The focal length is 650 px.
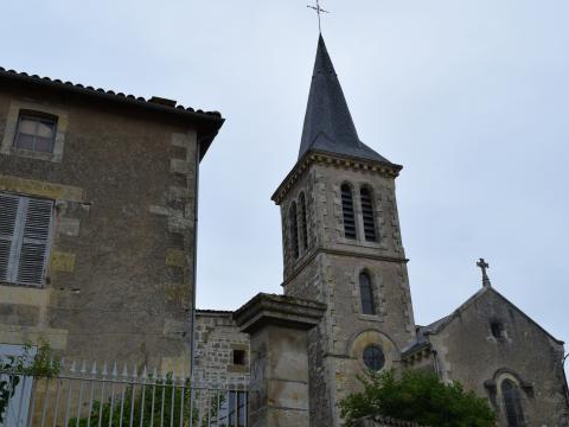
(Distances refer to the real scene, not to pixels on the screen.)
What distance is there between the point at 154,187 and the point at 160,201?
0.72 ft

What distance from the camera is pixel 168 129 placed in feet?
32.4

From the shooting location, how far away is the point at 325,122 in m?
28.8

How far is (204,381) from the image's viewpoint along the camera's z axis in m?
5.79

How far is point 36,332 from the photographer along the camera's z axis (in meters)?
7.75

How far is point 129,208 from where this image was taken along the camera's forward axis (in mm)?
8928

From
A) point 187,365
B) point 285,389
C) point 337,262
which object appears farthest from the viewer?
point 337,262

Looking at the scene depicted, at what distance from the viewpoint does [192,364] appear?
8.12 metres

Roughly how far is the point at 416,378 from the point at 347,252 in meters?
7.81

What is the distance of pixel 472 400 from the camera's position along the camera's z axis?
52.2 ft

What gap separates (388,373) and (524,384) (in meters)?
5.06

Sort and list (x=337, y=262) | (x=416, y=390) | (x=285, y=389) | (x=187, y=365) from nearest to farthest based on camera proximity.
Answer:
(x=285, y=389) < (x=187, y=365) < (x=416, y=390) < (x=337, y=262)

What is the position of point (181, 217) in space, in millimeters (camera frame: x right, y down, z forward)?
(-1442, 58, 9109)

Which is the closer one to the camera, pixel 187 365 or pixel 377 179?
pixel 187 365

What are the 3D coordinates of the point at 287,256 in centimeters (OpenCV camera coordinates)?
(13, 184, 2738)

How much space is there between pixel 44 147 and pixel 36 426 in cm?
385

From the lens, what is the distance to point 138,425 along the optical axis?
6.47m

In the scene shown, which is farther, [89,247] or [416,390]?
[416,390]

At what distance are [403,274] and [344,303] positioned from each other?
9.46ft

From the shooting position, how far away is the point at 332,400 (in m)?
20.0

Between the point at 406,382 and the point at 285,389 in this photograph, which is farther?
the point at 406,382

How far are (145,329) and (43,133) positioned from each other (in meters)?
3.28

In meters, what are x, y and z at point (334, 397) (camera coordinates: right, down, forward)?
(1.56, 5.72, 19.99)
